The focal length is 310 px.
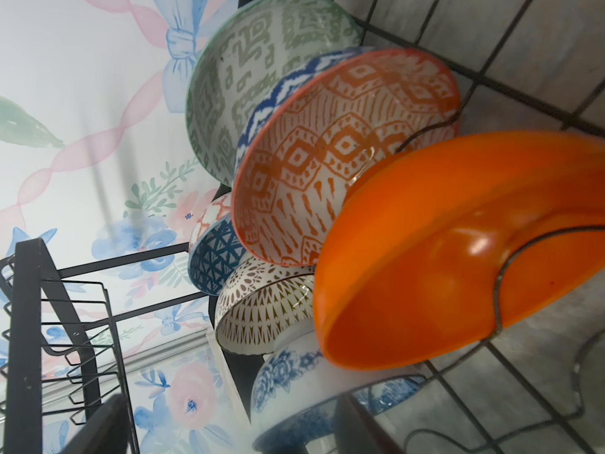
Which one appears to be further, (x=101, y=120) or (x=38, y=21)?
(x=101, y=120)

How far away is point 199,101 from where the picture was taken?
0.182 metres

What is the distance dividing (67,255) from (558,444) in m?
0.517

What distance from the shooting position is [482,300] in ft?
0.553

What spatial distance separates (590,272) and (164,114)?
14.12 inches

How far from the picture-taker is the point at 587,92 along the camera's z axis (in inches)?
5.82

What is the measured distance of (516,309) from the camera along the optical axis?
166mm

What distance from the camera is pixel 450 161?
10.5 cm

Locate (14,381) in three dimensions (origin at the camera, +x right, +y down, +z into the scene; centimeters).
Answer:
(-16.3, 8.3, 13.8)

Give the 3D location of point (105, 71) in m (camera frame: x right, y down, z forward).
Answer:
(-0.196, -0.147, 0.272)

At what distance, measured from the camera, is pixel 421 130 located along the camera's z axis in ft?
0.592

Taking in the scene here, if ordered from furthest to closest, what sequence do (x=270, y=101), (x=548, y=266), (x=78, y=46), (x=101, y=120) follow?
(x=101, y=120)
(x=78, y=46)
(x=548, y=266)
(x=270, y=101)

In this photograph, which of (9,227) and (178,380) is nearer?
(9,227)

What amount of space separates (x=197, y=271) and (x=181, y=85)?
202mm

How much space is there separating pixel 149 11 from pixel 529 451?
15.82 inches

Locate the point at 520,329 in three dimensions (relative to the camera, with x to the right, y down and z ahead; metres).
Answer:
(0.105, 0.049, 0.182)

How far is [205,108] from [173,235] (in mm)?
346

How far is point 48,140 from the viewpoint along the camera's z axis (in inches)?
10.98

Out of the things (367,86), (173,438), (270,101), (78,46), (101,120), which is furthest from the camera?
(173,438)

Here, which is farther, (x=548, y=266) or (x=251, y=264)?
(x=251, y=264)

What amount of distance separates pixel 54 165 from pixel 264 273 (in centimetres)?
28.8

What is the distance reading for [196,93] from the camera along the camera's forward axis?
179 millimetres

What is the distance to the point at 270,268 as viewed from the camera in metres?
0.212
